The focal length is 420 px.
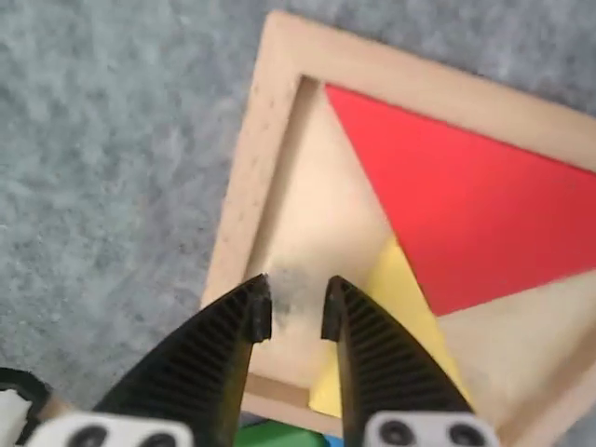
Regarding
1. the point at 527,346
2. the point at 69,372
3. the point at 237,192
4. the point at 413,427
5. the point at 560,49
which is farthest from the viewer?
the point at 69,372

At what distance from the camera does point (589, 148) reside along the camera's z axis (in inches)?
3.88

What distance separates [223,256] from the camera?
0.128 meters

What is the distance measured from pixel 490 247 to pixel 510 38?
0.052 metres

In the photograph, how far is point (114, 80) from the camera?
0.107 m

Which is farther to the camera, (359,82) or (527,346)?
(527,346)

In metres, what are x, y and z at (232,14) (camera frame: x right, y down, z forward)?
(-0.014, -0.047, 0.097)

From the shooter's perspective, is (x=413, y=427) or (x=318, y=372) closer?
(x=413, y=427)

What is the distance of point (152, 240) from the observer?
0.127 meters

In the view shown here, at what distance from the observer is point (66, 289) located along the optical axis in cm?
14.2

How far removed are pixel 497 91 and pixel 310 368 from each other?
0.356ft

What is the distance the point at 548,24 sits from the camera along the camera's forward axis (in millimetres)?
92

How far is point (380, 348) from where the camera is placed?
96 mm

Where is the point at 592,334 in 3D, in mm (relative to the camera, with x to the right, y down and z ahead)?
(92, 36, 130)

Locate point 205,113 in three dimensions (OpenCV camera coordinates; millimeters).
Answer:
(-23, -27, 108)

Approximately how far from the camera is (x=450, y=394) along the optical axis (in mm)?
83

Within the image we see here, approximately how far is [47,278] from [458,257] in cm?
13.0

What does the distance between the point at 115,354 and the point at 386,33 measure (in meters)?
0.140

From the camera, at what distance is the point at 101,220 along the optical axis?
0.126 m

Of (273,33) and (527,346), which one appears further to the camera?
(527,346)

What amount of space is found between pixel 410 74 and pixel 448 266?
5.5cm

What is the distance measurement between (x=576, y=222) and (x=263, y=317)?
85 mm

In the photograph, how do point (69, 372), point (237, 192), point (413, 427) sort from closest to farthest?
point (413, 427) < point (237, 192) < point (69, 372)
